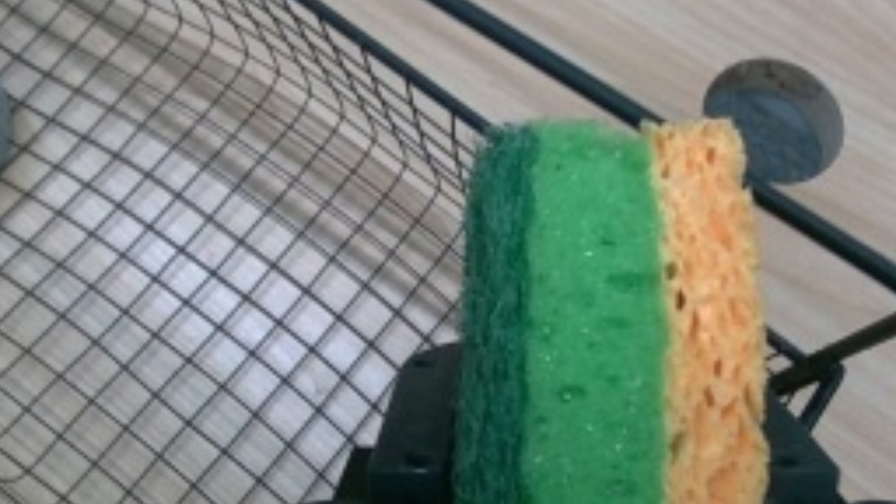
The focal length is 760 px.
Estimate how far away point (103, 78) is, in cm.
25.0
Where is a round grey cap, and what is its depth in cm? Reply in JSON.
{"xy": [775, 113], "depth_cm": 27.7}
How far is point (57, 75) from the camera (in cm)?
25.0
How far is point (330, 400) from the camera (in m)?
0.23
